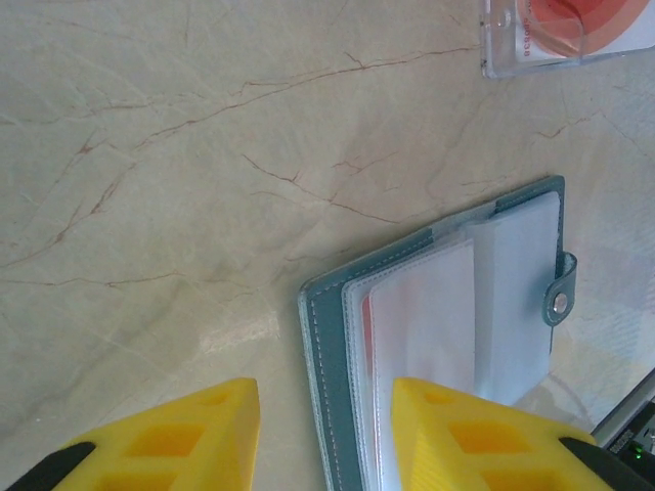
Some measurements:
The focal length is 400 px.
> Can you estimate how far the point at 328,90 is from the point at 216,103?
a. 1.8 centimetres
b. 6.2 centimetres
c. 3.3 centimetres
c
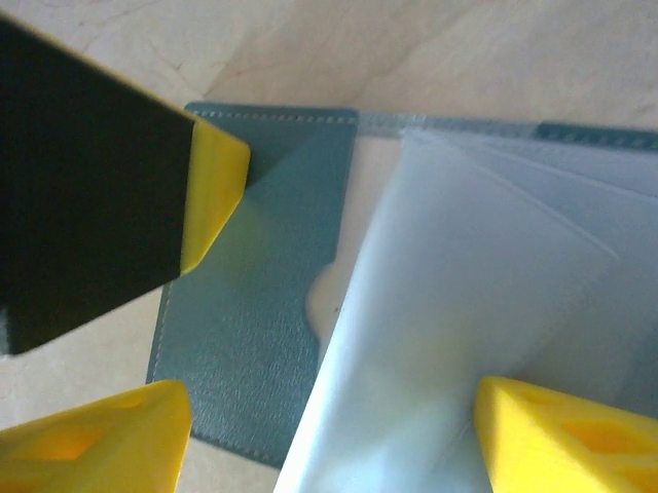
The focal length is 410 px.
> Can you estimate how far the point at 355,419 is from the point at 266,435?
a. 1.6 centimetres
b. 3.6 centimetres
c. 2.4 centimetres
b
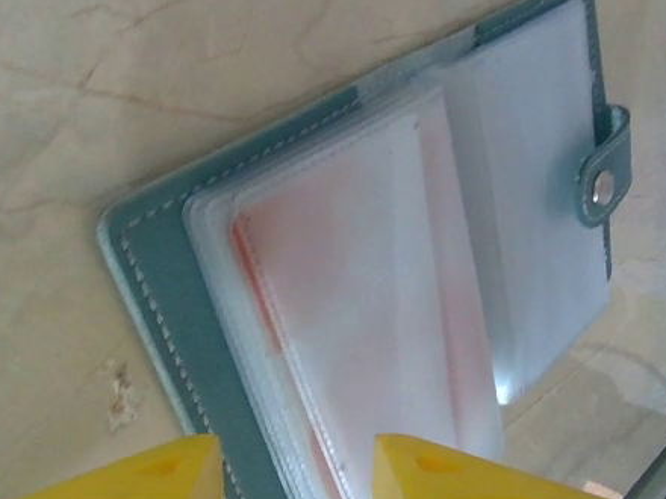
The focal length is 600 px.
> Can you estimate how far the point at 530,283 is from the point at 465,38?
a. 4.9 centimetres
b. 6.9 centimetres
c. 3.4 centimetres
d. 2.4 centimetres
b
